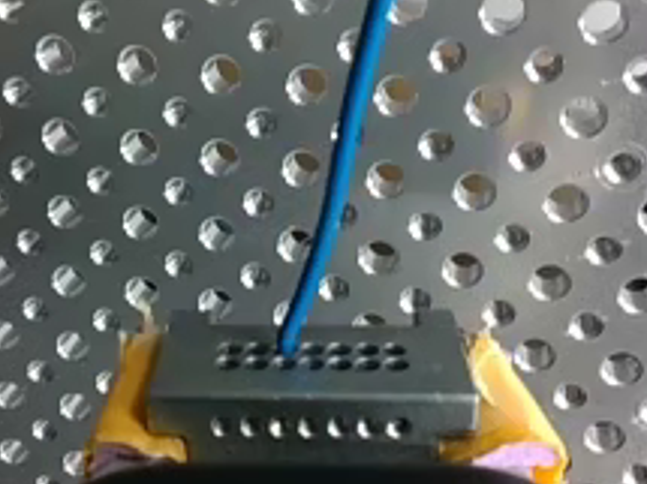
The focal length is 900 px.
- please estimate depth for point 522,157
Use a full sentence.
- From where the picture was taken, point 522,157 is about 203mm away.
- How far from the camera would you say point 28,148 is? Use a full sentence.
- Looking through the camera, point 28,148 is about 222mm away.
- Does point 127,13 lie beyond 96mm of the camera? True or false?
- true
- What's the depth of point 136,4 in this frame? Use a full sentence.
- In this image, the depth of point 136,4 is roughly 201mm.
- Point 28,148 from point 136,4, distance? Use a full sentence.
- Between point 28,148 and point 136,4, the distance is 48mm.
